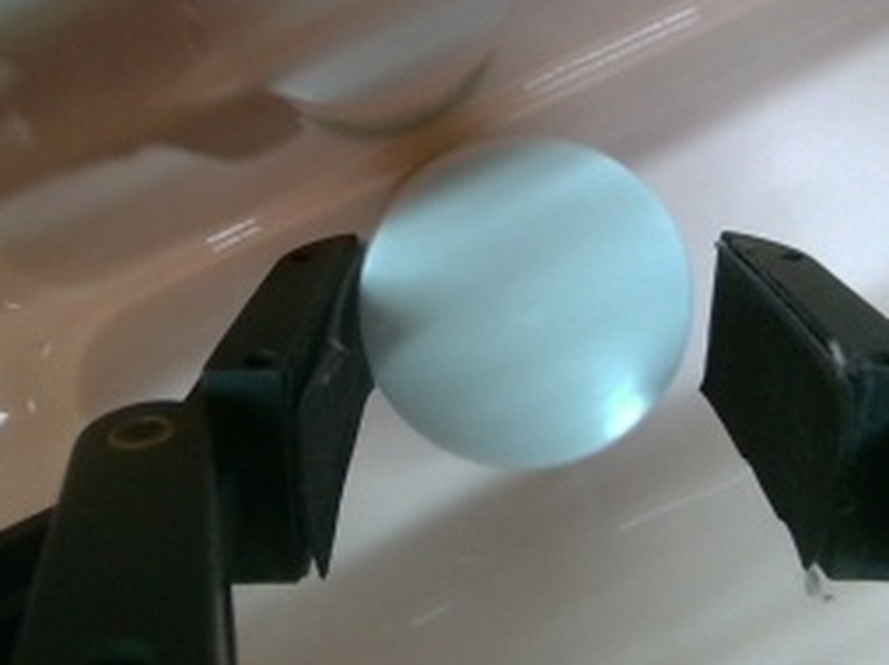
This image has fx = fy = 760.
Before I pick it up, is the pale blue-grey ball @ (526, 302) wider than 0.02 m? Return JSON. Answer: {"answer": true}
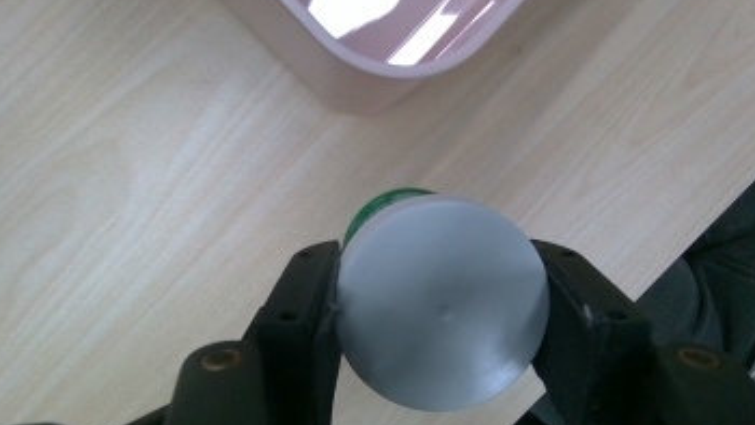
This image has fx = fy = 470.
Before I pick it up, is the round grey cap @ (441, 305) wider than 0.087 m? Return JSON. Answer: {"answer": false}
